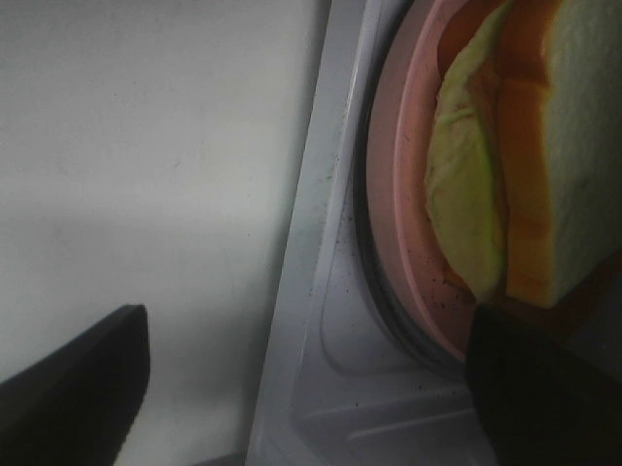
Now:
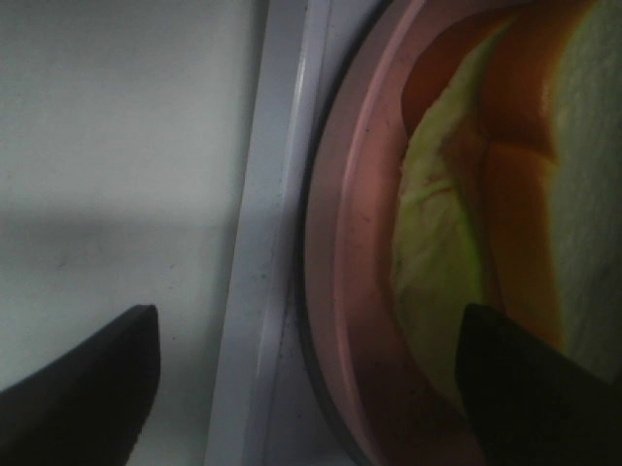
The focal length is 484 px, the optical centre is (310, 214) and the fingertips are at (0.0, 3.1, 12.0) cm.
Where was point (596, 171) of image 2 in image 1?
[579, 103]
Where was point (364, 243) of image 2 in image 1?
[406, 157]
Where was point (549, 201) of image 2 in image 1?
[545, 119]
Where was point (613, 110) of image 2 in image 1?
[594, 59]
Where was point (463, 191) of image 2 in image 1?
[482, 117]
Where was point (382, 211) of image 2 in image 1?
[419, 133]
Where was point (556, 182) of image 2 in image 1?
[550, 105]
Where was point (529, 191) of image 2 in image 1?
[530, 113]
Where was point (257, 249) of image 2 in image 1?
[323, 158]
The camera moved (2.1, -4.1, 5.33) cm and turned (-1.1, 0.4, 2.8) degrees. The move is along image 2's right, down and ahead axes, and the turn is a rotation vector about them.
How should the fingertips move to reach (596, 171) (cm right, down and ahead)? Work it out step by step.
Same point in image 1: (579, 103)
Lens distortion: small
Corrected for the turn = (579, 103) rotated by (1.1, -0.4, -2.8) degrees = (570, 81)
Parallax in y = 81 - 171 = -90 px
Pixels from centre = 81 - 214 = -133 px
Depth = (focal length * move down - pixels from centre * move ahead) / parallax = (484 * (-4.1) - (-133) * 5.33) / (-90) = (-1984.4 - (-708.89)) / (-90) = -1275.51 / (-90) = 14.2 cm
Right of the camera = (x - centre x) * depth / focal length = (596 - 310) * 14.2 / 484 = 8.4 cm
Down from the camera = (y - centre y) * depth / focal length = (171 - 214) * 14.2 / 484 = -1.3 cm
Offset = (right, down, depth) - fingertips = (8.4, -1.3, 14.2) - (0.0, 3.1, 12.0) = (8.4, -4.4, 2.2) cm
Between the fingers? no
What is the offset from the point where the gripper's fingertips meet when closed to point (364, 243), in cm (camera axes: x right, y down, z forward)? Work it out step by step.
Same point in image 1: (406, 157)
Lens distortion: small
Corrected for the turn = (406, 157) rotated by (1.1, -0.4, -2.8) degrees = (400, 143)
Parallax in y = 143 - 243 = -100 px
Pixels from centre = 143 - 214 = -71 px
Depth = (focal length * move down - pixels from centre * move ahead) / parallax = (484 * (-4.1) - (-71) * 5.33) / (-100) = (-1984.4 - (-378.43)) / (-100) = -1605.97 / (-100) = 16.1 cm
Right of the camera = (x - centre x) * depth / focal length = (364 - 310) * 16.1 / 484 = 1.8 cm
Down from the camera = (y - centre y) * depth / focal length = (243 - 214) * 16.1 / 484 = 1.0 cm
Offset = (right, down, depth) - fingertips = (1.8, 1.0, 16.1) - (0.0, 3.1, 12.0) = (1.8, -2.1, 4.1) cm
Between the fingers? no
